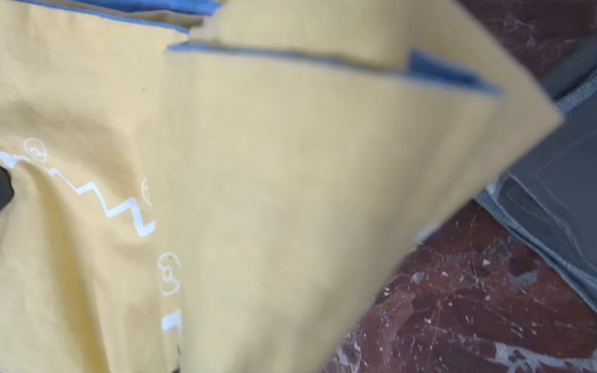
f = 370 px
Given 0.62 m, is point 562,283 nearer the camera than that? yes
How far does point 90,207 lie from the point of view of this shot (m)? Its depth is about 0.145 m.
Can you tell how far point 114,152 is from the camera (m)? That's 0.140 m.
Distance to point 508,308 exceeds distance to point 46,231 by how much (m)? Approximately 0.184 m.
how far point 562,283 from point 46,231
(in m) It's about 0.355 m.
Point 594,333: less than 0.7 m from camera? yes
